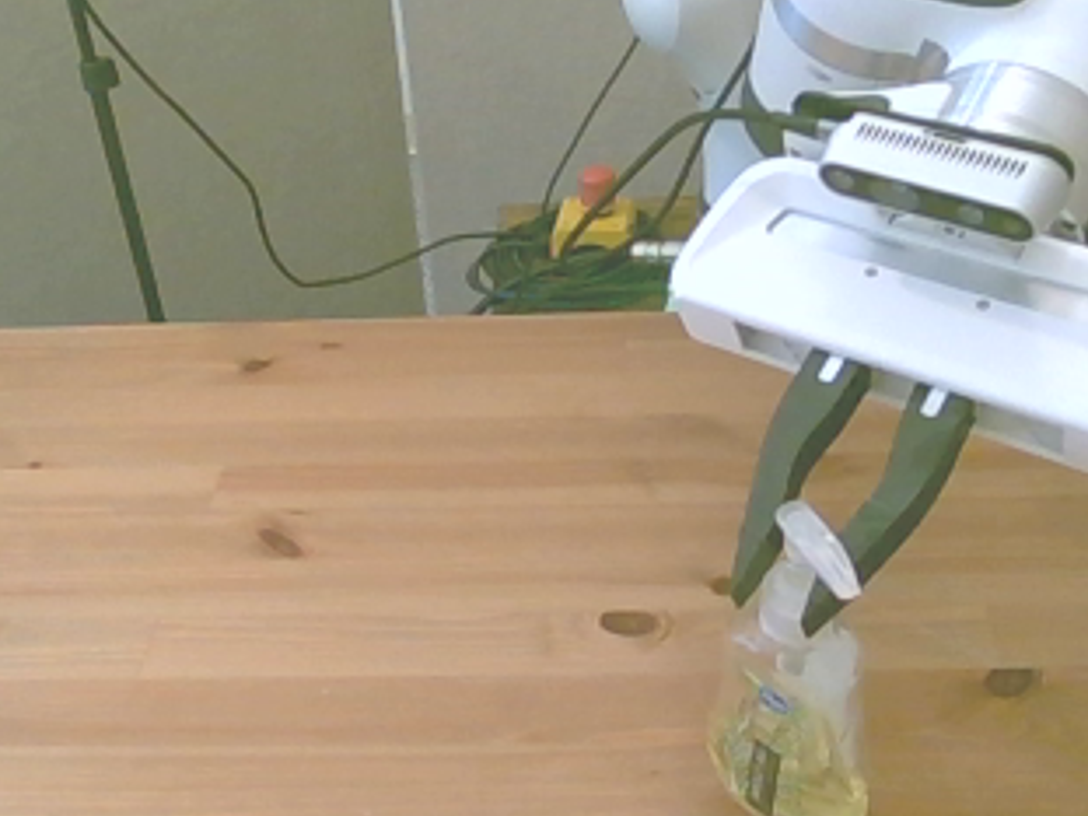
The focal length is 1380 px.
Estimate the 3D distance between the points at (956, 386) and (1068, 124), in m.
0.109
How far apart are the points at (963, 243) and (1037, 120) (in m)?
0.051
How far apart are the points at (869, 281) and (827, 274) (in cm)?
1.7
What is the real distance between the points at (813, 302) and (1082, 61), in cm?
13.7
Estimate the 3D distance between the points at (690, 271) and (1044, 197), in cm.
13.5
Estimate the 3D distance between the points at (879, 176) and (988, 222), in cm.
4.9
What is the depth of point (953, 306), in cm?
50.7
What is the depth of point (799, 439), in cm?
50.6
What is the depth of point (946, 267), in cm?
52.0
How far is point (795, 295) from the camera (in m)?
0.531
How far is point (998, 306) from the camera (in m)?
0.502
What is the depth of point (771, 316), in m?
0.530
